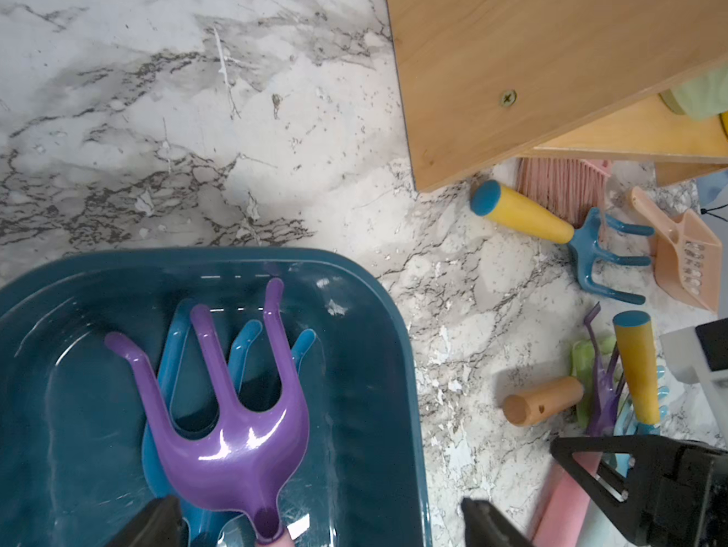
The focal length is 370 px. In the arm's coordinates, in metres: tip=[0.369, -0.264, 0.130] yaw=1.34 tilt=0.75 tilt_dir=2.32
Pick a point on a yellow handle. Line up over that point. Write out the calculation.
Yellow handle: pixel (497, 202)
Going straight down, the gripper lands at: (238, 454)
Error right in the image ~ 0.186 m
Error up in the image ~ 0.141 m
Image right, in the arm's axes = (cos(yaw), sin(yaw)) = (cos(1.34), sin(1.34)) = (0.229, 0.973)
Image up, in the arm's axes = (-sin(yaw), cos(yaw)) = (-0.973, 0.229)
Move = error right * image right + error up * image up = 0.186 * (0.229, 0.973) + 0.141 * (-0.973, 0.229) = (-0.095, 0.213) m
New position = tip + move = (0.369, -0.264) + (-0.095, 0.213) = (0.274, -0.051) m
Distance to move = sqrt((-0.095)**2 + 0.213**2) = 0.233 m
Already lined up (within 0.02 m)? 0.233 >= 0.02, so no
